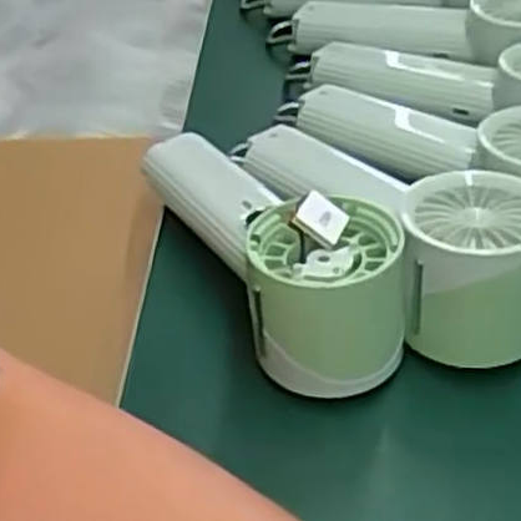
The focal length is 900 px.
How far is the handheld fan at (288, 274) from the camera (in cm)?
41.4
